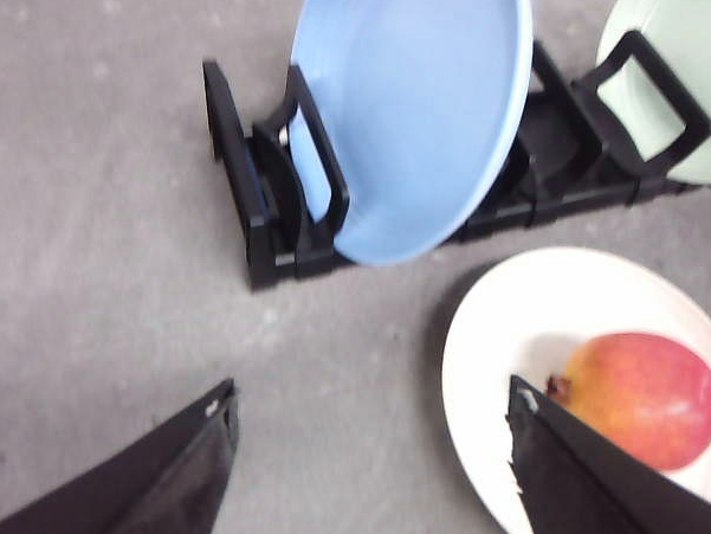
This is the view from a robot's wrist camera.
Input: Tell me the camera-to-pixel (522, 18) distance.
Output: Around 233mm.
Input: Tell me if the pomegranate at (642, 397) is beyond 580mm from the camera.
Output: no
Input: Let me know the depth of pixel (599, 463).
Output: It's 87mm away.
